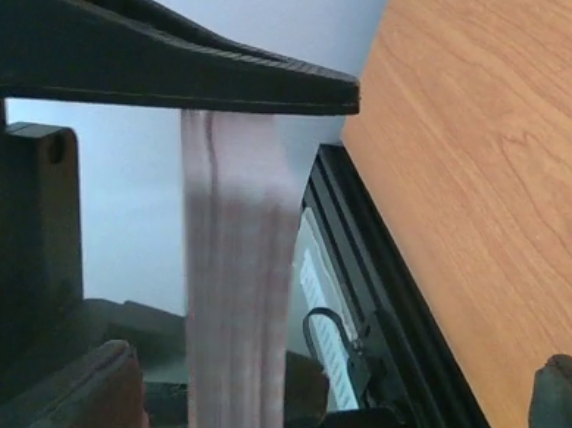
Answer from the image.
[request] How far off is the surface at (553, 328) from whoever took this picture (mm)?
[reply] The camera is separated from the surface at (553, 328) by 259 millimeters.
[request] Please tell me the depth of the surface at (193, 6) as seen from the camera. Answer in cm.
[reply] Measured from the camera, the surface at (193, 6) is 46.8 centimeters away.
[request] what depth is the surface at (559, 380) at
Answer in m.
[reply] The surface at (559, 380) lies at roughly 0.082 meters from the camera.
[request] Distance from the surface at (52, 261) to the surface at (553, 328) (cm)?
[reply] The segment joining the surface at (553, 328) and the surface at (52, 261) has a length of 21.7 centimeters.
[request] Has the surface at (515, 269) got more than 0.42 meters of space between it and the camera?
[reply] No
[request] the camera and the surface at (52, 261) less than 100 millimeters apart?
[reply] No
